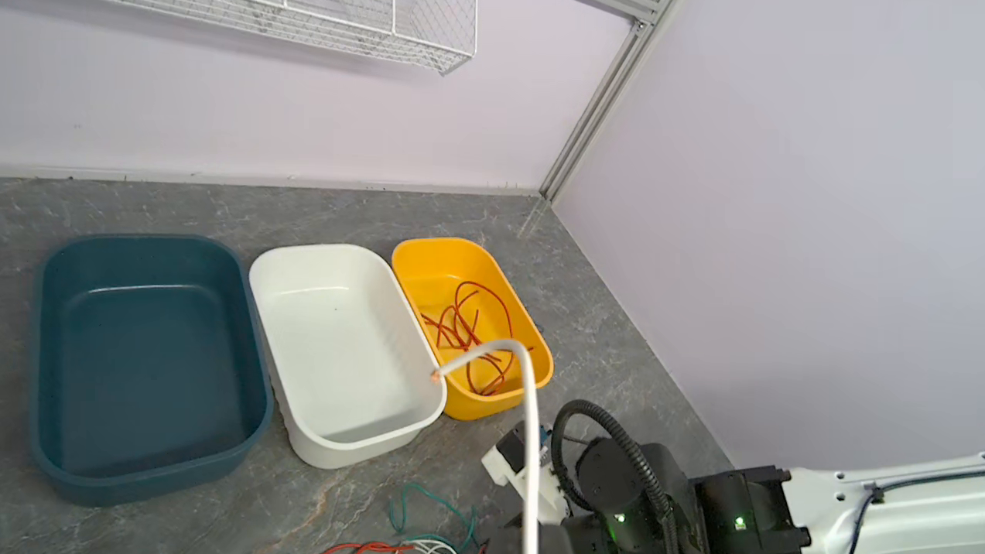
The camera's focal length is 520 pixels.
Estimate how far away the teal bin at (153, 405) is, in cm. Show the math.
Real span ≈ 24.8 cm
Opposite edges: (151, 235), (151, 497)
Span in pixels = 497 − 235 = 262 px
Depth = focal length × real span / span in pixels = 520 × 24.8 / 262 = 49.2 cm
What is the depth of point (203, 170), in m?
0.723
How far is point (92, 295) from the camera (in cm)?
52.2
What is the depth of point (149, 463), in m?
0.452
